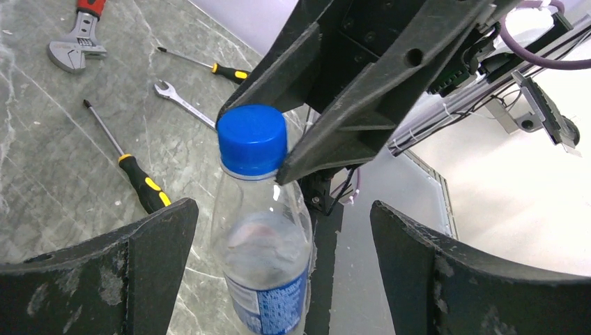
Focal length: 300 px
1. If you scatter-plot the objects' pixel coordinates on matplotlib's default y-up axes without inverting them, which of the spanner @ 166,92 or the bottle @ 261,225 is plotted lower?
The spanner.
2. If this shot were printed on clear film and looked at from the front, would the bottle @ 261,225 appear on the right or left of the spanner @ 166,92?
Right.
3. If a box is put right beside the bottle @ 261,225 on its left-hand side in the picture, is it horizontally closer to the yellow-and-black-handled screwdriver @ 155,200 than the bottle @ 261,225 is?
Yes.
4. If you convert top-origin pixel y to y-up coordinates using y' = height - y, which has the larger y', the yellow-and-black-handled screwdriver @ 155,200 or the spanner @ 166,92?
The spanner.
